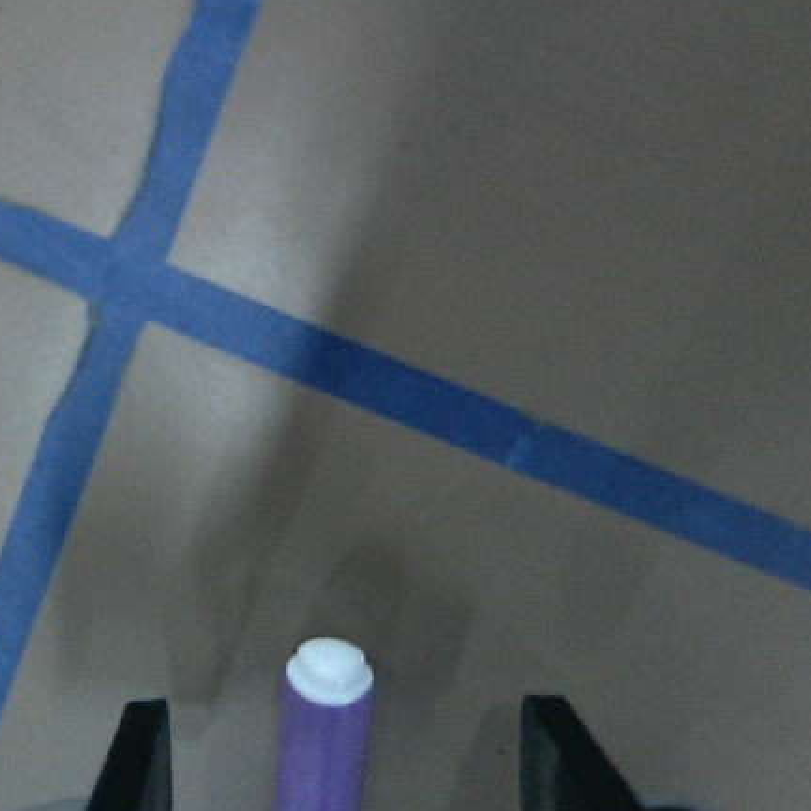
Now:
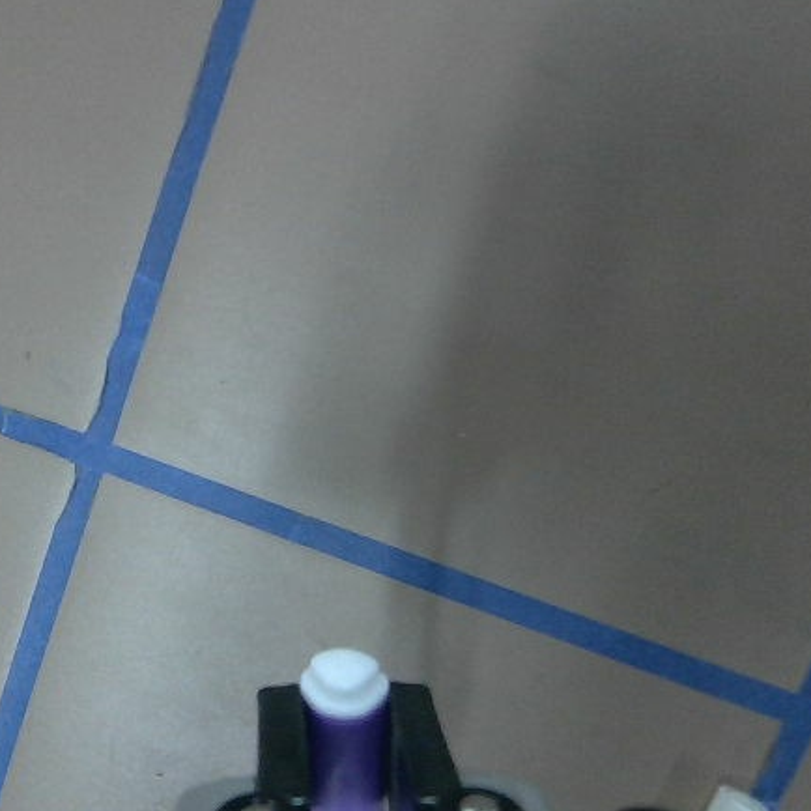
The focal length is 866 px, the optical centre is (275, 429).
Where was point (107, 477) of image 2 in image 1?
[153, 330]
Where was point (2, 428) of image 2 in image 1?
out of view
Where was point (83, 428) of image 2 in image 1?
[106, 229]
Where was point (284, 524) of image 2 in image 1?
[494, 433]
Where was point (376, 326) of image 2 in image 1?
[741, 36]
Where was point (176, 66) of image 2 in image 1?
out of view
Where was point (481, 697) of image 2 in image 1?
[793, 736]
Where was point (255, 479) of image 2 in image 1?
[446, 345]
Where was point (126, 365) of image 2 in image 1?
[201, 95]
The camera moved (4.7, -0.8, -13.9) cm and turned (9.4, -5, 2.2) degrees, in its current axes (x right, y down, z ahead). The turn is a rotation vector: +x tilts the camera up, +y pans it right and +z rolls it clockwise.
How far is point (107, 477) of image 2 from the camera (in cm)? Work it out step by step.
Same point in image 1: (153, 330)
Lens distortion: small
Corrected for the turn = (153, 330) rotated by (-9.4, 5, -2.2) degrees = (229, 476)
Disparity in x = 229 - 107 = 122 px
Pixels from centre = 229 - 275 = -46 px
Depth = (focal length × move right - pixels from centre × move ahead) / disparity = (866 × 4.7 - (-46) × (-13.9)) / 122 = (4070.2 - 639.4) / 122 = 3430.8 / 122 = 28.1 cm
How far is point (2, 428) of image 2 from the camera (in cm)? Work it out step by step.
Same point in image 1: out of view, so can't triangulate
Depth ≈ 28.7 cm
